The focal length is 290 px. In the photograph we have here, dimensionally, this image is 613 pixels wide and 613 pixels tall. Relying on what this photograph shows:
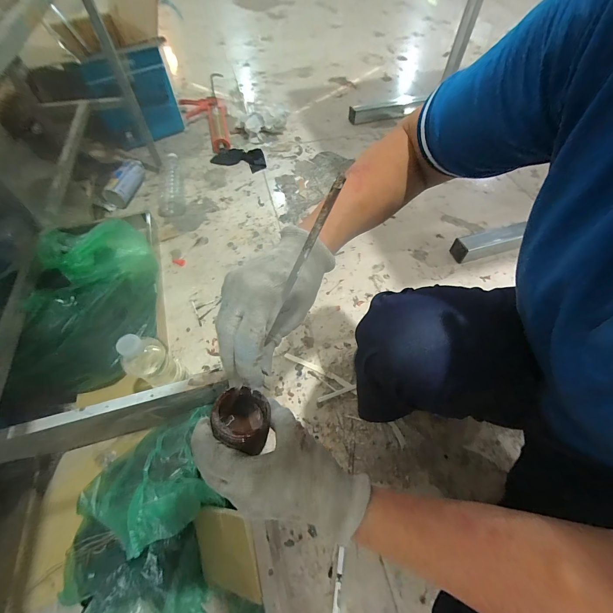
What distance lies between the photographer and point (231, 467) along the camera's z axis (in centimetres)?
23.4

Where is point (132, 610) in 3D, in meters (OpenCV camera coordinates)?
(-0.209, 0.366, 0.353)

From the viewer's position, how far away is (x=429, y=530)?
21.6cm

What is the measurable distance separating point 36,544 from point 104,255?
46.1cm

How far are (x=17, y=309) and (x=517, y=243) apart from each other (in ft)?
3.51

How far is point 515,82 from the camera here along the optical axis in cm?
20.2

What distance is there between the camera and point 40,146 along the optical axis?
1.04 m

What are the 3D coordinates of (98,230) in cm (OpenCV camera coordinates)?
(-40.0, -14.6, 56.4)

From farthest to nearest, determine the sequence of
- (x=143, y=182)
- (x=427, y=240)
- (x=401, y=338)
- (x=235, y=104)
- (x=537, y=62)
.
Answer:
(x=235, y=104), (x=143, y=182), (x=427, y=240), (x=401, y=338), (x=537, y=62)

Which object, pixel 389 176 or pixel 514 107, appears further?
pixel 389 176

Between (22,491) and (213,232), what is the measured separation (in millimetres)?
660

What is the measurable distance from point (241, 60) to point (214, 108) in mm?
601

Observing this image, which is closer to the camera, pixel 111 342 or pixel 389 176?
pixel 389 176

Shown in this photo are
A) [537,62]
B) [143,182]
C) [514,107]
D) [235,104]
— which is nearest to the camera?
[537,62]

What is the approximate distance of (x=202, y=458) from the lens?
0.24 m

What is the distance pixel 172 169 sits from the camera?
0.93 m

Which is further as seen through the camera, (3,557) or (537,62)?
(3,557)

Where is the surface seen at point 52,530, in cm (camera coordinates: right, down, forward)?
(-39.1, 34.4, 45.1)

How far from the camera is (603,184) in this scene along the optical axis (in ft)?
0.59

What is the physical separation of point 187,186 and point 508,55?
92.6 centimetres

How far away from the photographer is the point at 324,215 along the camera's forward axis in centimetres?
16.8

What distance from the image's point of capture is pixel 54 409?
56.0 cm

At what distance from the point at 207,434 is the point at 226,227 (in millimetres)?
701
